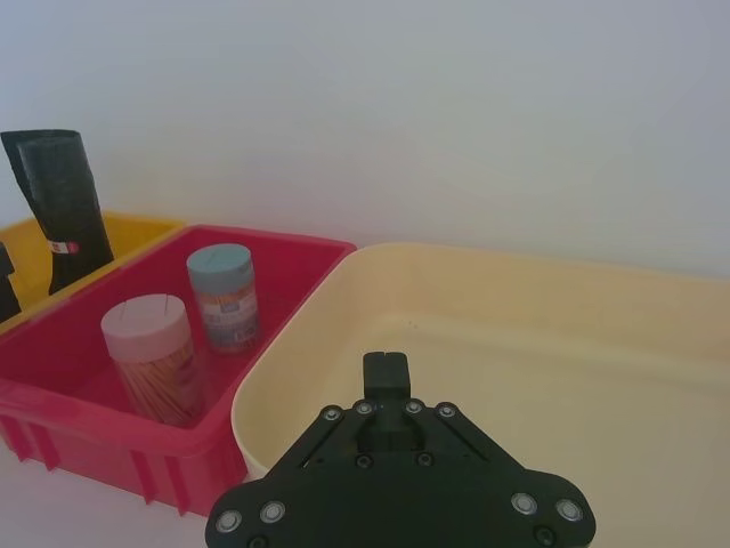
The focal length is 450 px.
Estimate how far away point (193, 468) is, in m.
0.220
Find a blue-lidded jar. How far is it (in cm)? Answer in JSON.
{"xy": [219, 268], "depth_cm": 33.4}
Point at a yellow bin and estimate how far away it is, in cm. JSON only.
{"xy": [132, 234], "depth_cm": 46.3}
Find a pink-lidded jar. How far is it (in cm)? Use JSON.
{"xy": [148, 337], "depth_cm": 26.2}
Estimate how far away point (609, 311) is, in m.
0.362
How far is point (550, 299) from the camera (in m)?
0.373
